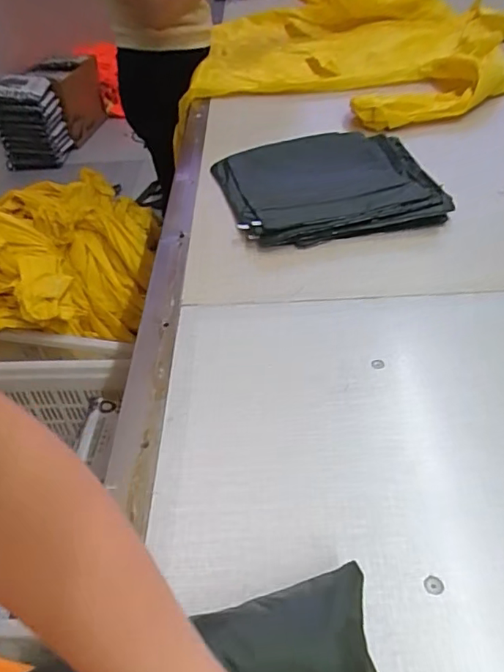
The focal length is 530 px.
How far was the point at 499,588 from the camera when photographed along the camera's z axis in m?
0.411

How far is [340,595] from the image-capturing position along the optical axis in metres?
0.369

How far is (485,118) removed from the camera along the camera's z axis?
4.033ft

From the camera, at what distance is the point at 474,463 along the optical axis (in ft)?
1.654

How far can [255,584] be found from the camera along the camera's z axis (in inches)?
16.73

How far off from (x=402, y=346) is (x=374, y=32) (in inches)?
58.35

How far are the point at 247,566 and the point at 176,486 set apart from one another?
10.3 centimetres

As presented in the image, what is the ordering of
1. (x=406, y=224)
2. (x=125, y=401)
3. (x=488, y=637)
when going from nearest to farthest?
1. (x=488, y=637)
2. (x=125, y=401)
3. (x=406, y=224)

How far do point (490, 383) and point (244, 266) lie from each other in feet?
1.176

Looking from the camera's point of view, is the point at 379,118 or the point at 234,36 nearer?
the point at 379,118

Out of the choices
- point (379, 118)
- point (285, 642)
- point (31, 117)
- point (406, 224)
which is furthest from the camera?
point (31, 117)

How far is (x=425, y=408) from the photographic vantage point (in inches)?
21.60

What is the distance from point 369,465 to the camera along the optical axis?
0.502 metres

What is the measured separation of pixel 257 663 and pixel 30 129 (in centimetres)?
279.8

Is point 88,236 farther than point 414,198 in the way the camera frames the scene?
Yes

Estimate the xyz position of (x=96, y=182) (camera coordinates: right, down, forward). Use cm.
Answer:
(-45.3, -44.6, 152.7)

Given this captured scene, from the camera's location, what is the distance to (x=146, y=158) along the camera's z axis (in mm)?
2780

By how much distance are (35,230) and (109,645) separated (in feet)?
4.218

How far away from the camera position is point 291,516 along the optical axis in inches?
18.38

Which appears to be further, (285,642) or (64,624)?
(285,642)

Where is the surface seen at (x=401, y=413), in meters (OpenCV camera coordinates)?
(0.156, 0.081, 0.546)

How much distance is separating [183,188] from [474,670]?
2.772 ft

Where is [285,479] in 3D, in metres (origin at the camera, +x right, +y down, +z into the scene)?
(0.032, 0.136, 0.499)
